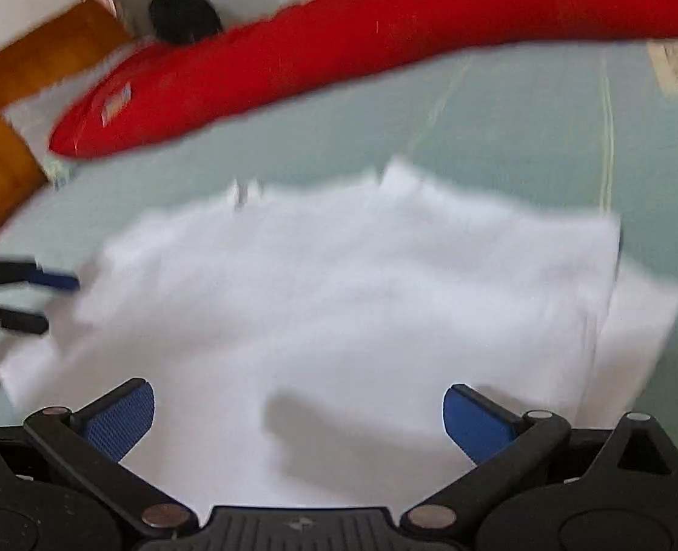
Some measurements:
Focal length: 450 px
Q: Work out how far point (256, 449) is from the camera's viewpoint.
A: 186 mm
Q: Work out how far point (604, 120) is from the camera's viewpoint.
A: 282 mm
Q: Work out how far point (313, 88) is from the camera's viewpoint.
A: 592 mm
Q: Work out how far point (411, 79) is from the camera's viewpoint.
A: 486 mm
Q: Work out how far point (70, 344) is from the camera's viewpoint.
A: 333 mm
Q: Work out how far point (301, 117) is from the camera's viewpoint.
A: 545 mm
